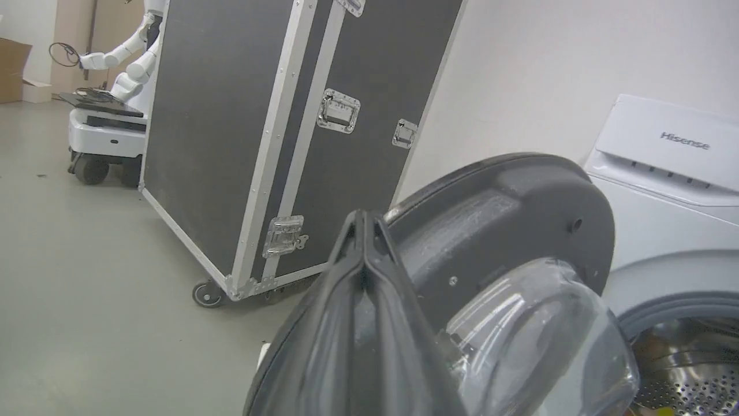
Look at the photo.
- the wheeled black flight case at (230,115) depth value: 78cm
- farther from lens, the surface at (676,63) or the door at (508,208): the surface at (676,63)
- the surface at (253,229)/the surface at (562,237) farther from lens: the surface at (253,229)
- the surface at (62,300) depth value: 78cm
